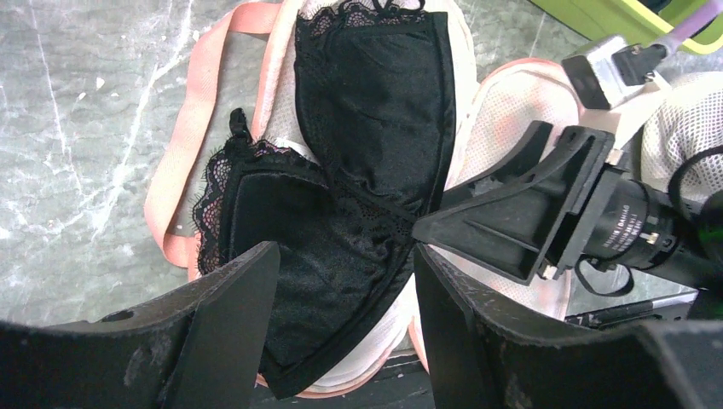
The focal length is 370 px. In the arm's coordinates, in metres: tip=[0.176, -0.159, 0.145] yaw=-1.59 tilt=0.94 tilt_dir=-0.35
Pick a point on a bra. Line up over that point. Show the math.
Bra: at (375, 136)
Going straight down, the gripper lands at: (288, 229)
Error right in the picture ≈ 0.059 m
Error up in the picture ≈ 0.064 m
Picture right, in the arm's axes = (cos(yaw), sin(yaw)) = (cos(-1.59), sin(-1.59)) = (-0.019, -1.000)
Picture up, in the arm's axes = (-sin(yaw), cos(yaw)) = (1.000, -0.019)
Move = error right × picture right + error up × picture up = 0.059 × (-0.019, -1.000) + 0.064 × (1.000, -0.019) = (0.063, -0.060) m
Goal = tip + move = (0.176, -0.159) + (0.063, -0.060) = (0.239, -0.219) m
Length of the move = √(0.063² + (-0.060)²) = 0.087 m
Already lined up (within 0.02 m)? 0.087 ≥ 0.02, so no
